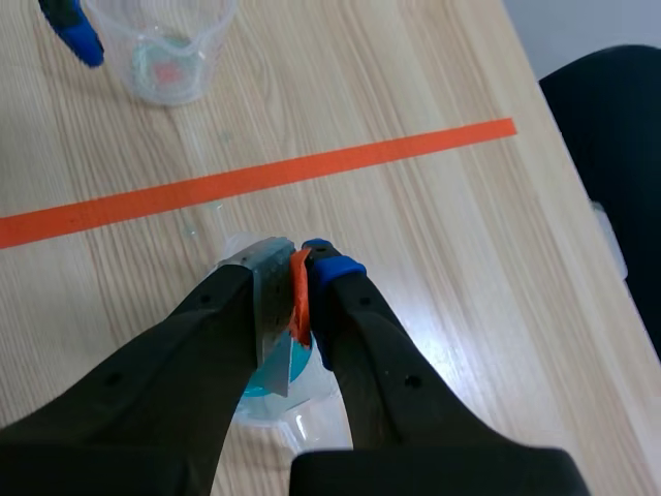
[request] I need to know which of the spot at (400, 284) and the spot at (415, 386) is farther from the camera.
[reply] spot at (400, 284)
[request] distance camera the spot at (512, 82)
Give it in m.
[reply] 0.454
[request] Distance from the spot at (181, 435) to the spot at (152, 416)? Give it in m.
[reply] 0.012
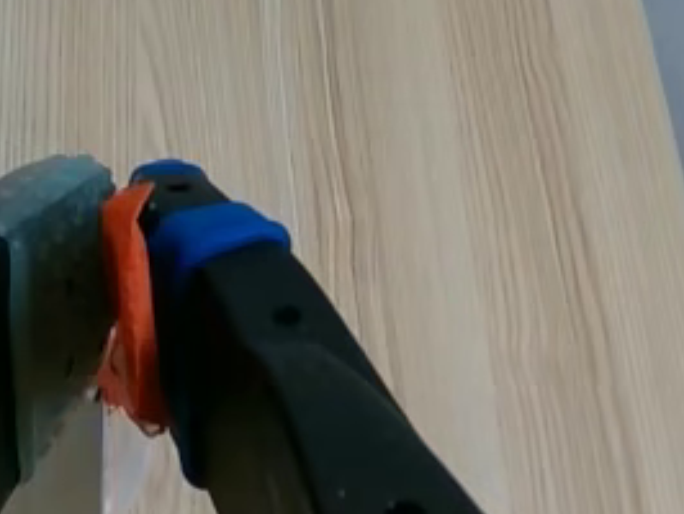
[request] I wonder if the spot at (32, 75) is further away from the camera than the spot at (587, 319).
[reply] no
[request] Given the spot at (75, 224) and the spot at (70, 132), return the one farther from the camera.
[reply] spot at (70, 132)
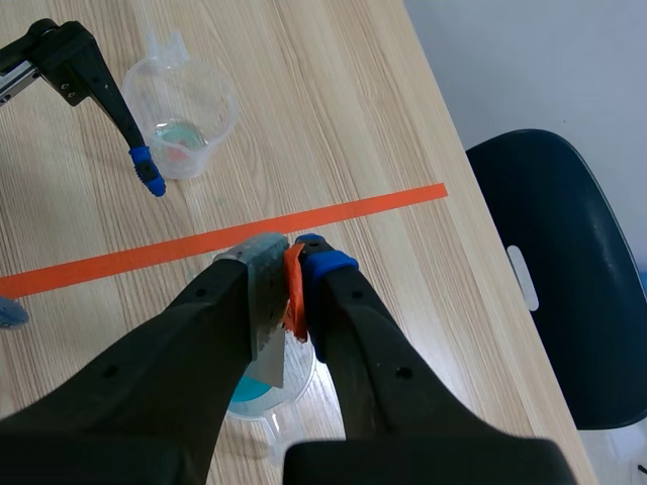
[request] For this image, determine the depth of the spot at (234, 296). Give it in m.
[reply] 0.097
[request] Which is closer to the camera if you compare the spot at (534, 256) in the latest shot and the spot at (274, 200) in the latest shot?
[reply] spot at (274, 200) in the latest shot
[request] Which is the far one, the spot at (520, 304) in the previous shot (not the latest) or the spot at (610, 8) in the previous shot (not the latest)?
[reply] spot at (610, 8) in the previous shot (not the latest)
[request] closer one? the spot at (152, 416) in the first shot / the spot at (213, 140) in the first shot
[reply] spot at (152, 416) in the first shot
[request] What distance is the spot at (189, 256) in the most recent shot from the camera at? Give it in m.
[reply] 0.391
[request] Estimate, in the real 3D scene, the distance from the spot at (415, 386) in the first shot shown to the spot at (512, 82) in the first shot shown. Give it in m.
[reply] 0.478
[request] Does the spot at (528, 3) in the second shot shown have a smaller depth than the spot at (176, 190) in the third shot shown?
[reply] no
